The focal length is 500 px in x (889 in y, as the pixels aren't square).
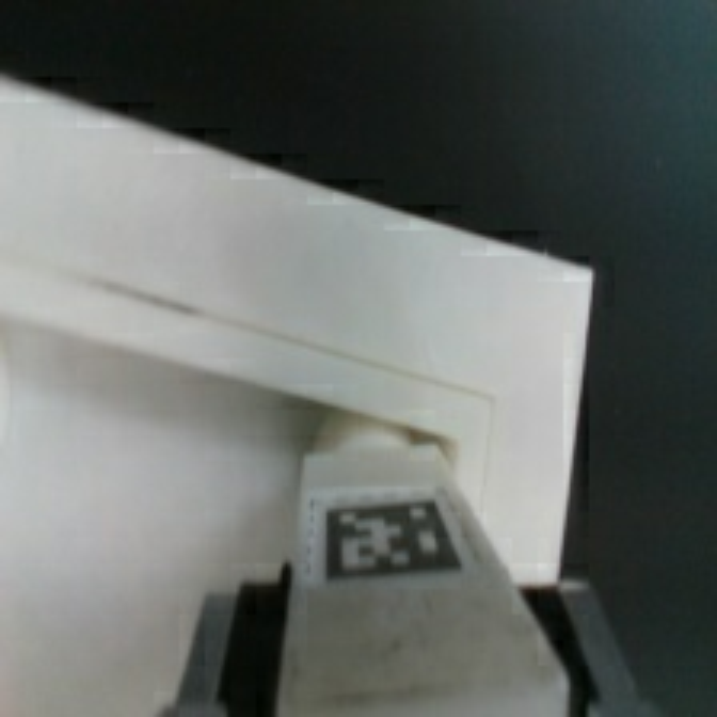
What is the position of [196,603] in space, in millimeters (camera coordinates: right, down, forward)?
(-49, 42, 150)

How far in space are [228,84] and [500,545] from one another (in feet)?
0.32

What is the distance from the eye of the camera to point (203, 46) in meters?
0.14

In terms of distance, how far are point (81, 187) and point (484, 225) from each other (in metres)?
0.10

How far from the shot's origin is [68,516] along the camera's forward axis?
145 mm

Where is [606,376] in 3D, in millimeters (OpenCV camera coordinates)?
(72, 4, 151)

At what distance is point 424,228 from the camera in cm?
11.6

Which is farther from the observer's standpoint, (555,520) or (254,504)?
(254,504)

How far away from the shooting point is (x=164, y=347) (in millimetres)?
116

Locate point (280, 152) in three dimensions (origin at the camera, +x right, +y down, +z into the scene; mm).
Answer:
(-23, -31, 140)

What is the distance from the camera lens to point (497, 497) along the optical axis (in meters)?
0.12

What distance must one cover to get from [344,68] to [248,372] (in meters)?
0.06

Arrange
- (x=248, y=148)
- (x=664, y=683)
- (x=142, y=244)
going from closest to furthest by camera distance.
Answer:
(x=142, y=244), (x=248, y=148), (x=664, y=683)

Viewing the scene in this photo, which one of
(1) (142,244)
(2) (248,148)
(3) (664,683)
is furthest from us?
(3) (664,683)

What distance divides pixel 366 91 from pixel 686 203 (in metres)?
0.10

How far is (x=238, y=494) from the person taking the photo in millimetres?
147

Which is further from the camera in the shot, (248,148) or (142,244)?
(248,148)

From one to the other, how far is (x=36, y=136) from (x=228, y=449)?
0.06 metres

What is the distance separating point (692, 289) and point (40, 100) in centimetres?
17.3

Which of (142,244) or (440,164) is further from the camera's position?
(440,164)

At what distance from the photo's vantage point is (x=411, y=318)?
11.8 centimetres

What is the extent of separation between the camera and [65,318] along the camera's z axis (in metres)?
0.11

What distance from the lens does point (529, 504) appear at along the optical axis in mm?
124
